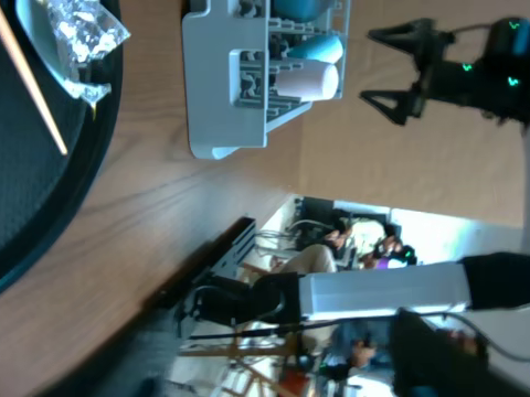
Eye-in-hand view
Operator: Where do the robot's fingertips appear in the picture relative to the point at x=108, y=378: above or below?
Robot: In the picture, the robot's fingertips are above the point at x=108, y=378.
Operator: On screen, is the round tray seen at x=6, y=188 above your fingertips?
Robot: Yes.
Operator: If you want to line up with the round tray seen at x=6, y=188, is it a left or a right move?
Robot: Left, that's it.
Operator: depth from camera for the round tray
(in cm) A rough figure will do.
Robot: Around 24 centimetres.
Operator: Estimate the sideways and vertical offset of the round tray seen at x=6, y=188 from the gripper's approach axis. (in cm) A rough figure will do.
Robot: Move the gripper 19 centimetres left and 3 centimetres down.
